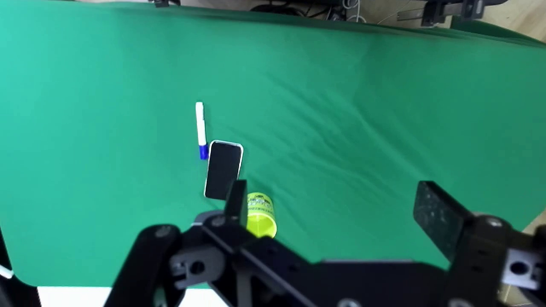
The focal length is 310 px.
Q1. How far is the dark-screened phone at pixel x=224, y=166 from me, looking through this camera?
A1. 72.8 cm

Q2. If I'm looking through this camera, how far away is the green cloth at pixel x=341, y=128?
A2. 72.0 cm

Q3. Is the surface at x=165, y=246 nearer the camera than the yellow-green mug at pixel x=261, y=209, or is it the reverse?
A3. the surface at x=165, y=246

